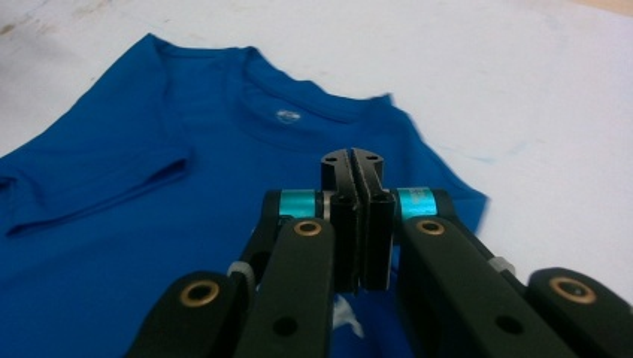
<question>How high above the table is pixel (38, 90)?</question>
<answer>0 inches.</answer>
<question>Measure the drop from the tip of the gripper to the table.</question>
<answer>3 inches.</answer>
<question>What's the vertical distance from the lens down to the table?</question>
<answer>7 inches.</answer>
